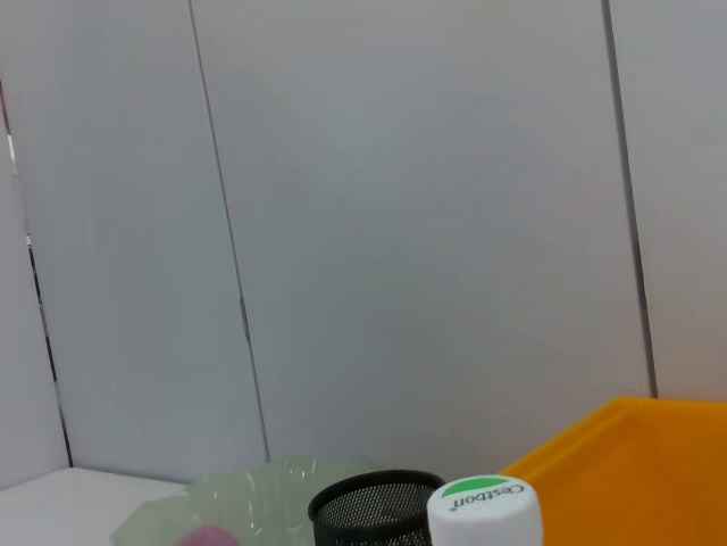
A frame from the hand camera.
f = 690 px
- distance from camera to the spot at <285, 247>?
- Depth: 671 mm.
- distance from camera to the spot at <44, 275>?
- Depth: 940 mm.
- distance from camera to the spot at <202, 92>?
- Depth: 705 mm.
